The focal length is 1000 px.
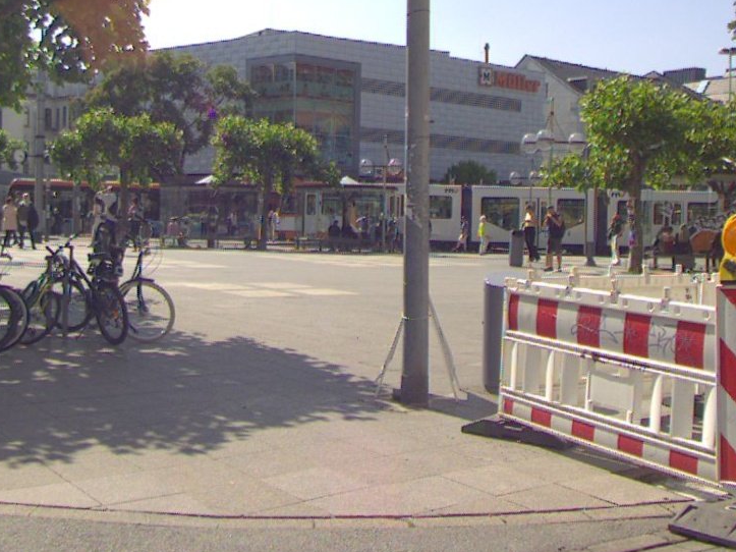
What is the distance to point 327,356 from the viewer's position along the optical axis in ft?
33.3

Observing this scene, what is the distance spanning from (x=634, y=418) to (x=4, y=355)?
5508mm

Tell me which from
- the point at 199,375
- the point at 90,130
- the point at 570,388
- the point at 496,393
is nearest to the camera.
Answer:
the point at 496,393

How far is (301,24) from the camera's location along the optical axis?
7449 centimetres

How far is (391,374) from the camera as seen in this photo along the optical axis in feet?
30.5

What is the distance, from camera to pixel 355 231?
4265 centimetres

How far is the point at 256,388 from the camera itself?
27.0 ft

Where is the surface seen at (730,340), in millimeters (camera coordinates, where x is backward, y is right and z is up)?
(-5694, 1952, -333)

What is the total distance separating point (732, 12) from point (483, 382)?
3106cm

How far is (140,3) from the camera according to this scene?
1208 centimetres

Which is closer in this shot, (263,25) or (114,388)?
(114,388)

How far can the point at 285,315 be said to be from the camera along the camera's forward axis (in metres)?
12.9

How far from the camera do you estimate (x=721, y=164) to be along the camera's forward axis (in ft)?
93.7

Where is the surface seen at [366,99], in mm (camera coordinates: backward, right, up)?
(-79397, -182, 13460)

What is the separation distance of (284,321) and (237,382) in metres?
3.99

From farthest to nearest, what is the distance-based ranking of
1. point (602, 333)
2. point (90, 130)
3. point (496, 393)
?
point (90, 130) > point (496, 393) > point (602, 333)

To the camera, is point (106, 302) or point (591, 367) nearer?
point (591, 367)

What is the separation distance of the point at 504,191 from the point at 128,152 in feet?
70.6

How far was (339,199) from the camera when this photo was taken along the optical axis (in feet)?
146

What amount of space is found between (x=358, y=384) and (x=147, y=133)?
34848mm

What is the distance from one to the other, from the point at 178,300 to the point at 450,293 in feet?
15.9

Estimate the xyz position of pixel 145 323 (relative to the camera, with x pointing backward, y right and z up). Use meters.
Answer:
(-11.75, -2.66, -0.54)

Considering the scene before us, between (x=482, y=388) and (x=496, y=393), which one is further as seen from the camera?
(x=482, y=388)
